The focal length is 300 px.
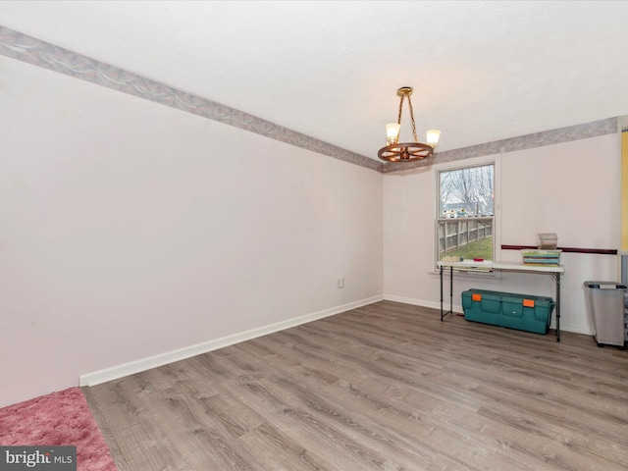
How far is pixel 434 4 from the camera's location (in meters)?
1.87

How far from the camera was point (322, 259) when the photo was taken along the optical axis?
4480 millimetres

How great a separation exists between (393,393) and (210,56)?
3.04 m

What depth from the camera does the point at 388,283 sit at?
5.62 meters

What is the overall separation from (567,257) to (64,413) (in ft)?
17.6

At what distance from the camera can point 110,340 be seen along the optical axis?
2.57 meters

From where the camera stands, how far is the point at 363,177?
521 cm

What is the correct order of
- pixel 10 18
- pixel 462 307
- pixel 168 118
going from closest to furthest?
1. pixel 10 18
2. pixel 168 118
3. pixel 462 307

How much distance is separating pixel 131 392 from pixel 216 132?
99.5 inches

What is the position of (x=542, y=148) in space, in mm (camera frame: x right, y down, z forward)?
(3050, -1161, 4035)

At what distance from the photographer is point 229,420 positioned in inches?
79.0

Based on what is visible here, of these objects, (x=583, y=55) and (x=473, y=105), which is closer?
(x=583, y=55)

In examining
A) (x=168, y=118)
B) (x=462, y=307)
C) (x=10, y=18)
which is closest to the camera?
(x=10, y=18)

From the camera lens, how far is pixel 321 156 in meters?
4.45

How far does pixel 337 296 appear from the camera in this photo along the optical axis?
4.74 m

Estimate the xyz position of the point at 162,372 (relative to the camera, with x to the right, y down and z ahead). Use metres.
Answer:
(-1.36, 1.22, 2.70)

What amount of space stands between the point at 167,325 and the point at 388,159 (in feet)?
8.93

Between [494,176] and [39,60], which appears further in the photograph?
[494,176]

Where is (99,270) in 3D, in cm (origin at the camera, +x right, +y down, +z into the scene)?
(-179, 29, 252)

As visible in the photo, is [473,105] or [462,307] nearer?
[473,105]

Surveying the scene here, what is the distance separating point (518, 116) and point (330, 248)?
114 inches

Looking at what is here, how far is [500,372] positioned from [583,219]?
2.44m

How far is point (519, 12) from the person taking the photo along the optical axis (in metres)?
1.93
